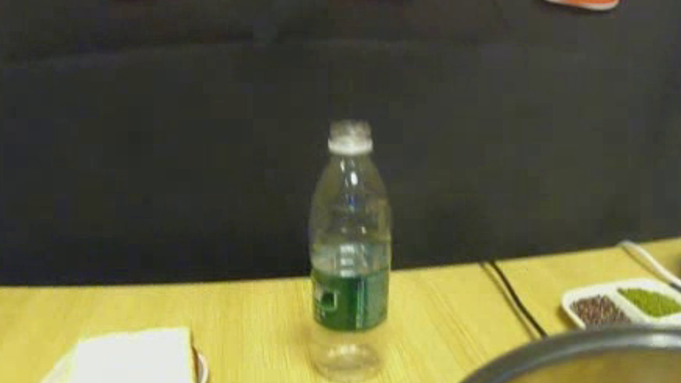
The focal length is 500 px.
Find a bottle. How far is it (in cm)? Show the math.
Position in the image: (347, 204)
Opposite edges: (310, 250), (389, 250)
Apparent size = 389 - 310 = 79 px
True size: about 5.4 cm
Distance = focal length * true size / apparent size = 500 * 5.4 / 79 = 34.2 cm
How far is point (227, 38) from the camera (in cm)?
51.7
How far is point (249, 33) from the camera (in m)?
0.518
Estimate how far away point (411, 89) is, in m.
0.568
